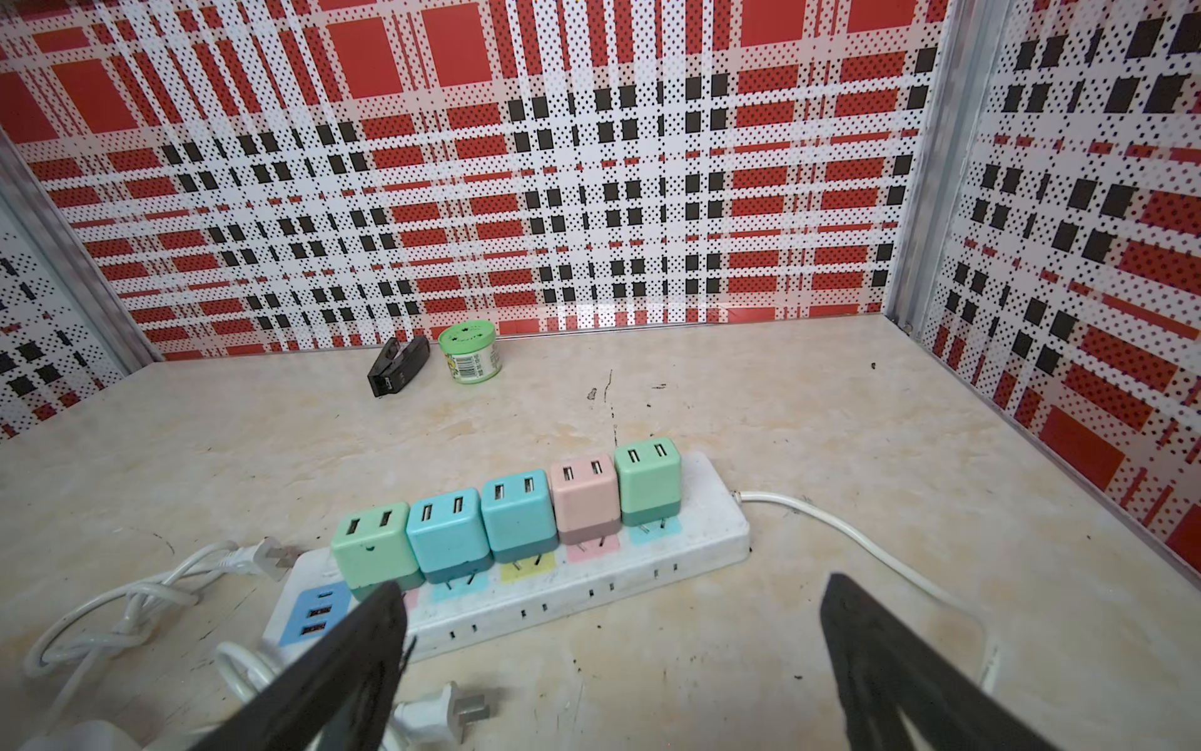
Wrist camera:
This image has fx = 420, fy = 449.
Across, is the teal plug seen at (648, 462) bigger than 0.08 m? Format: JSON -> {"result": false}
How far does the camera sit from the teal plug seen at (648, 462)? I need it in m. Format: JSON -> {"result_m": 0.260}
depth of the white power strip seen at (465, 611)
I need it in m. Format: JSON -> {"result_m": 0.244}
